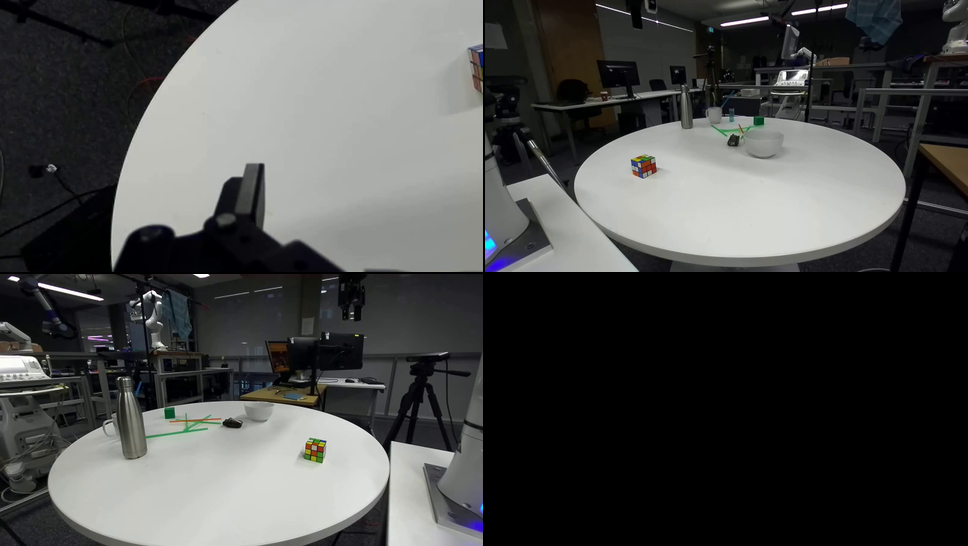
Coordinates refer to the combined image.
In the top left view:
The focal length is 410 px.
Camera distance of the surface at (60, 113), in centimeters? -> About 157.2 centimeters
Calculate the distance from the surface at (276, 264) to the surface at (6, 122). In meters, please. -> About 1.783 meters
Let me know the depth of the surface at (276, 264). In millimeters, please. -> About 91 millimeters
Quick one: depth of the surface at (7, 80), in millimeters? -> About 1589 millimeters
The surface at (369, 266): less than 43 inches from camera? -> Yes
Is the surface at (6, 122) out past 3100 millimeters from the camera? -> No
